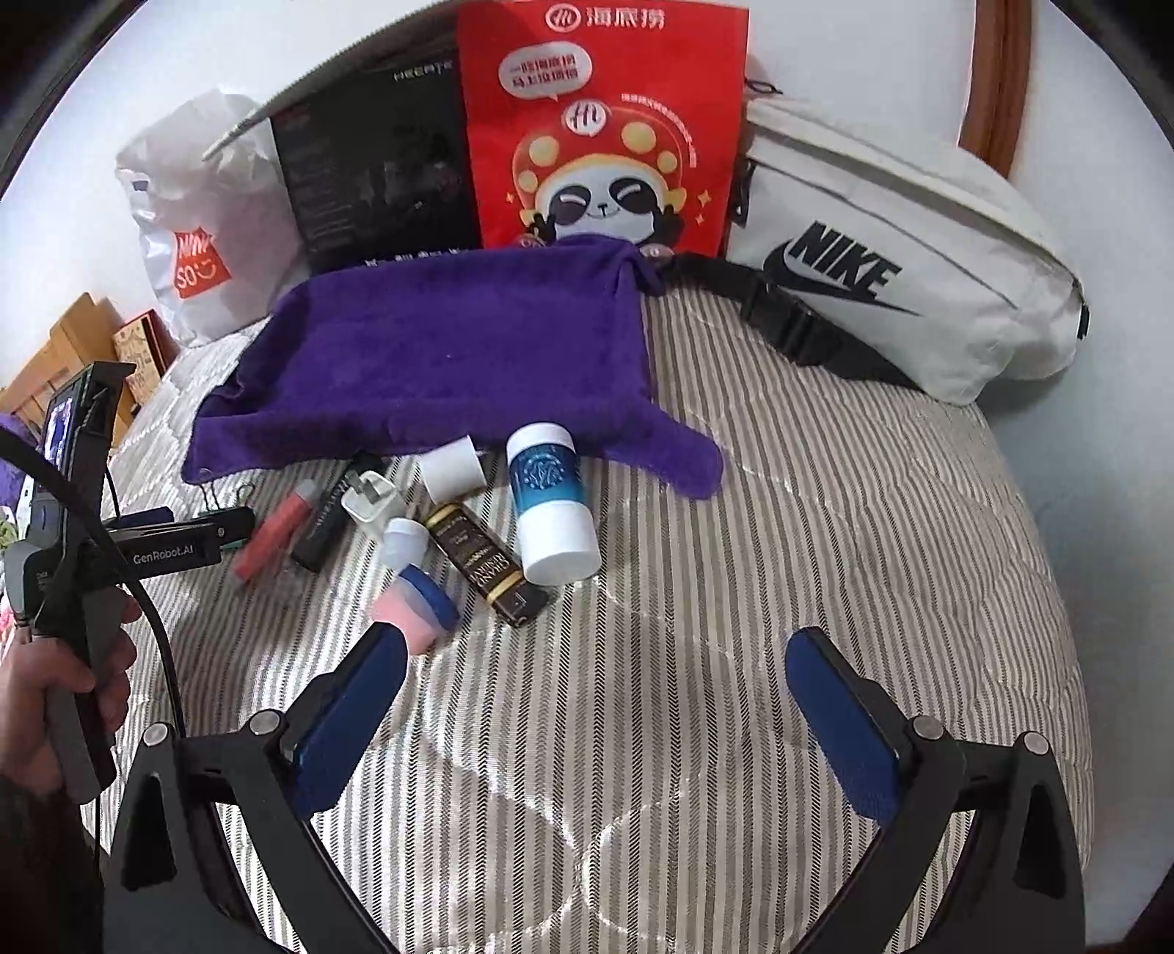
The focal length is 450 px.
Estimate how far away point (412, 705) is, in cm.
17.8
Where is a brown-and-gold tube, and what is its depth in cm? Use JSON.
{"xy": [485, 566], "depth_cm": 21.0}
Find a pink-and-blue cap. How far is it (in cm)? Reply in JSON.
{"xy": [415, 606], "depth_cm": 18.7}
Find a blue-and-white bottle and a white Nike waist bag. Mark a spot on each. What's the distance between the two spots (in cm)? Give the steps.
Blue-and-white bottle: pixel (551, 507), depth: about 20.0 cm
White Nike waist bag: pixel (903, 250), depth: about 24.0 cm
Offset across the image: about 31.3 cm
Depth offset = 24.0 - 20.0 = 4.0 cm
Distance = sqrt(offset across the image^2 + depth offset^2) = sqrt(31.3^2 + 4.0^2) = 31.6 cm
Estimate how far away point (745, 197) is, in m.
0.315
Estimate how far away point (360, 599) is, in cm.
20.7
